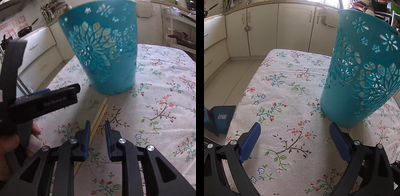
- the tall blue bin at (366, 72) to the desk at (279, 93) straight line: 14.5 centimetres
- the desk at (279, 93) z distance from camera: 17.1 centimetres
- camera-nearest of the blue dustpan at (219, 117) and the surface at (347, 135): The surface at (347, 135)
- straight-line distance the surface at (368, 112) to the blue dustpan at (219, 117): 78.8 centimetres
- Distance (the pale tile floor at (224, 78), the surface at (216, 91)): 20.0 centimetres
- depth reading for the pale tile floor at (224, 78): 75.3 centimetres
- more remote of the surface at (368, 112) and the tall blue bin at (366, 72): The surface at (368, 112)
